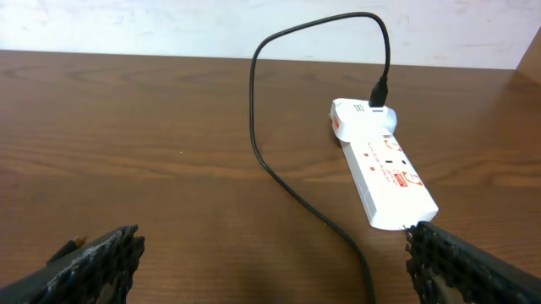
- If you had to point to where the black plug located at [378, 96] is, would you point left or right of centre?
A. left B. right
- B
- Do you agree or disagree: the gripper isn't to the left of the black plug located at [378, 96] in the wrist camera image.
A. agree B. disagree
- B
- Splitting the photo down the middle, which half would be safe to throw away if the adapter located at [399, 203] is needed, left or right?
A. right B. left
- B
